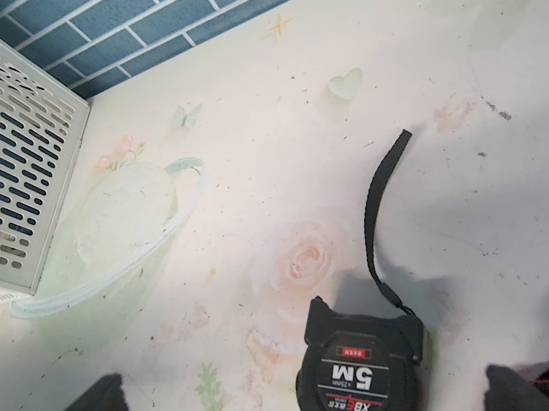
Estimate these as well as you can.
Q1. which way to nudge the arm for the black tape measure at pixel 361,383, left or right
A1. right

